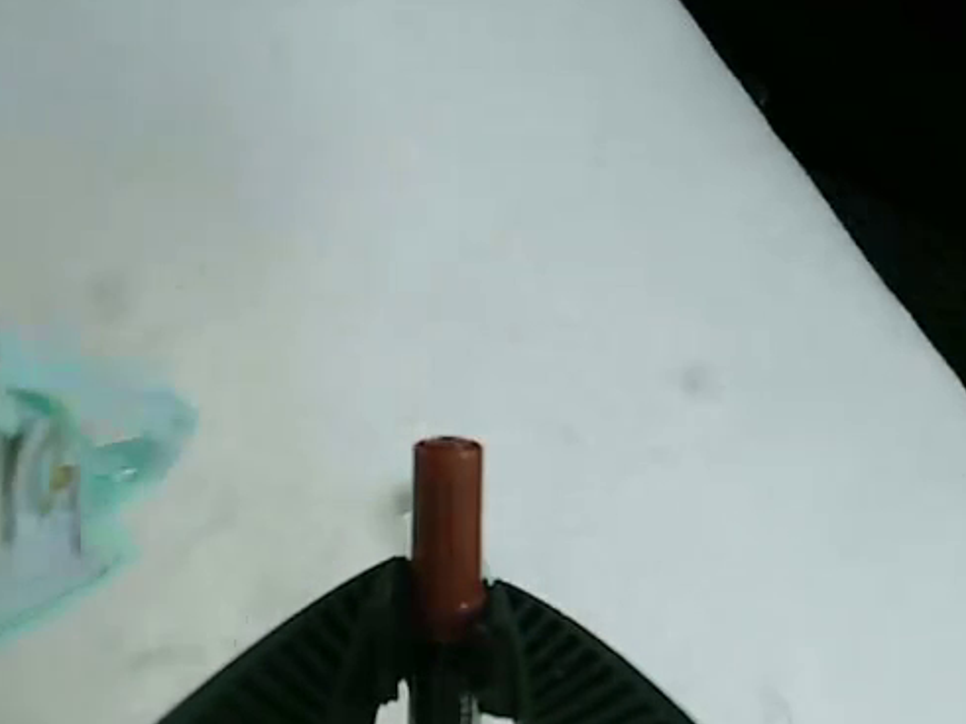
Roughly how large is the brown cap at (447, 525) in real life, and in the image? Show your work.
Real size ≈ 2.9 cm
Opposite edges: (446, 437), (449, 642)
Size in pixels = sqrt((449 - 446)^2 + (642 - 437)^2) = 205 px
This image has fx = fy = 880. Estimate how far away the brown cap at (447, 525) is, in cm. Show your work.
Depth = focal length * real size / size in pixels = 880 * 2.9 / 205 = 12.4 cm
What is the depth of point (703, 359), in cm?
35.5
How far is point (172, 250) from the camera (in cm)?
30.1
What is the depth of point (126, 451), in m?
0.290
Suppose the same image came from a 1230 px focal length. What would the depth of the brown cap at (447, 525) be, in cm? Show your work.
Depth = focal length * real size / size in pixels = 1230 * 2.9 / 205 = 17.4 cm
